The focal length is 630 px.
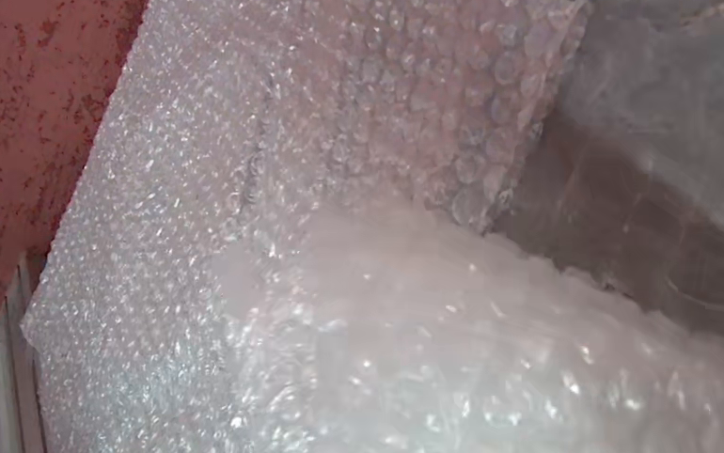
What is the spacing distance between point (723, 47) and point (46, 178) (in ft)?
1.78

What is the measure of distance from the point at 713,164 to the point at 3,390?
0.55 m

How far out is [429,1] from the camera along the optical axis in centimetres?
22.0

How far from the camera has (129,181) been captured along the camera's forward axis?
1.301 ft

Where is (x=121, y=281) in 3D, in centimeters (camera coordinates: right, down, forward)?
(-11.8, 2.8, 36.7)

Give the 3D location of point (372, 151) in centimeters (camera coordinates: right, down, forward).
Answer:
(0.6, -2.4, 22.5)

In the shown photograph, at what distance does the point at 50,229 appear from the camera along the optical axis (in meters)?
0.59

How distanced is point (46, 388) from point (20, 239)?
180 mm

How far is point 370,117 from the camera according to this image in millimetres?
233

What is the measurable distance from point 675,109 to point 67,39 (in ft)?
1.61

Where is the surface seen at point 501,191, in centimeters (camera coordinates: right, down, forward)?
(4.0, -0.9, 17.4)

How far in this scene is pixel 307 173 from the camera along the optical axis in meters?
0.25

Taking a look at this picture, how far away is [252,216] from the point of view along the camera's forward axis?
27.4 cm

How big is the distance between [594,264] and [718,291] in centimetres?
3.2

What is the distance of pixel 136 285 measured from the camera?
1.152ft

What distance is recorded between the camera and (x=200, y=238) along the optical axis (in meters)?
0.30

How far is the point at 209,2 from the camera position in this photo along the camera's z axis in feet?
1.22

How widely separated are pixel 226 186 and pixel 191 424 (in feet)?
0.31
